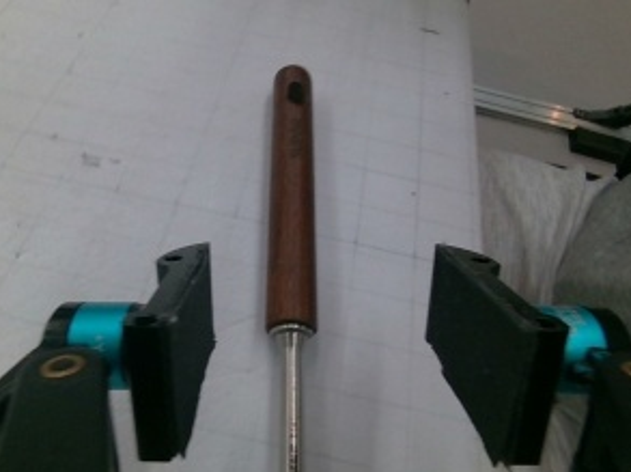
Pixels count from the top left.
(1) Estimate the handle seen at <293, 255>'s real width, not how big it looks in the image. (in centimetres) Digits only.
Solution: 1.6
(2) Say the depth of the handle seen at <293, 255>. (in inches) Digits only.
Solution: 6.2
